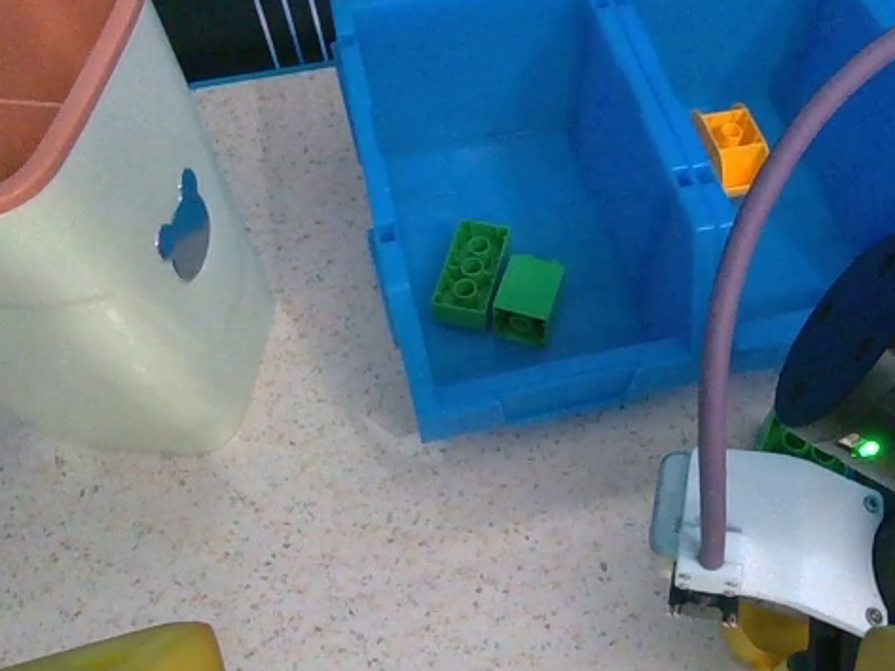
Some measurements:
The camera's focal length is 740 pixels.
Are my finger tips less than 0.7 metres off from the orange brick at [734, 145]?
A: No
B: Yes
B
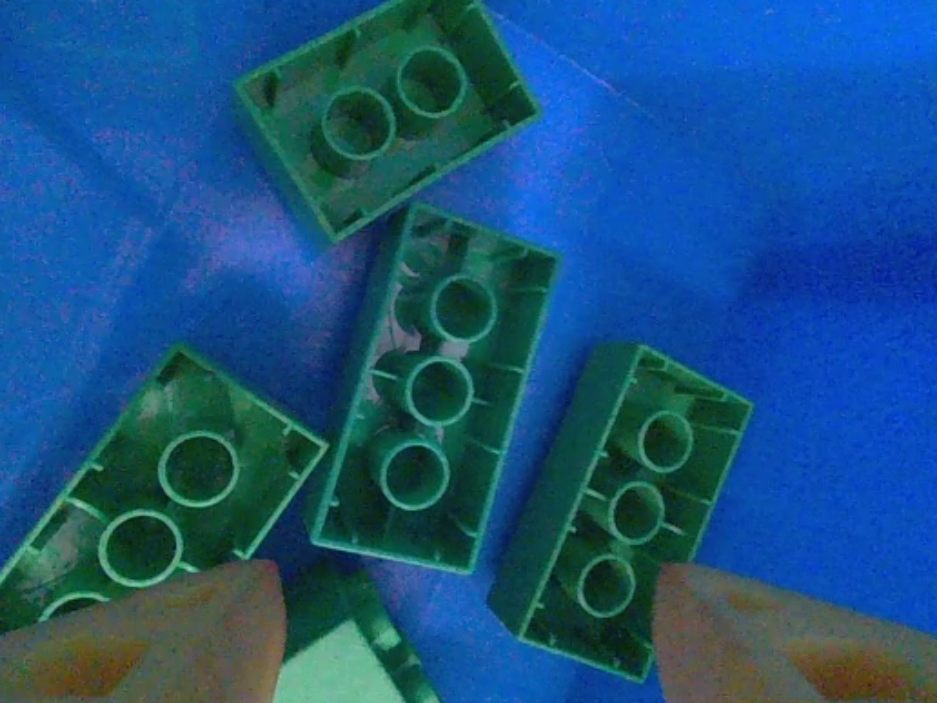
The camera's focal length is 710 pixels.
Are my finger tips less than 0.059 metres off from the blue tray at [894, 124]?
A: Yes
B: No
B
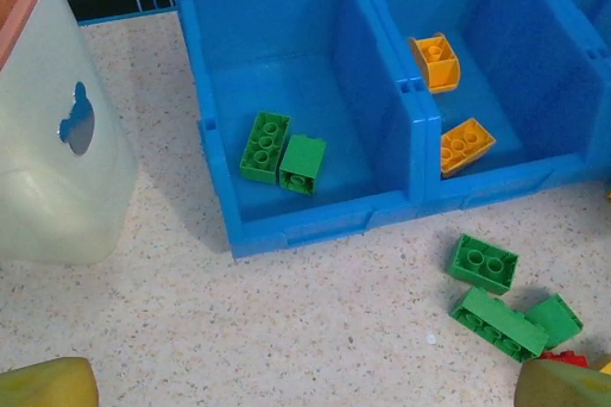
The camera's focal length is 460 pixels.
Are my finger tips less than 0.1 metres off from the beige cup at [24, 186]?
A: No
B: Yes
A
